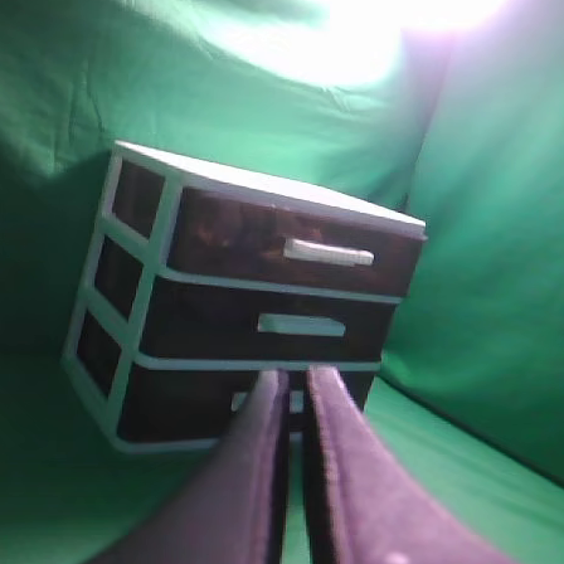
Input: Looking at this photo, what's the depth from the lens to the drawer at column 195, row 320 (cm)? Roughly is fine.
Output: 61 cm, roughly.
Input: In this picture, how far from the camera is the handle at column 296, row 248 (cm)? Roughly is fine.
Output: It's roughly 63 cm from the lens.
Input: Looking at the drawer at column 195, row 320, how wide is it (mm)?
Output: Something like 76 mm.
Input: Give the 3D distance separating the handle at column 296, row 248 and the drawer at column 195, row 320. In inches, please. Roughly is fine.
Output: The distance is about 5 in.
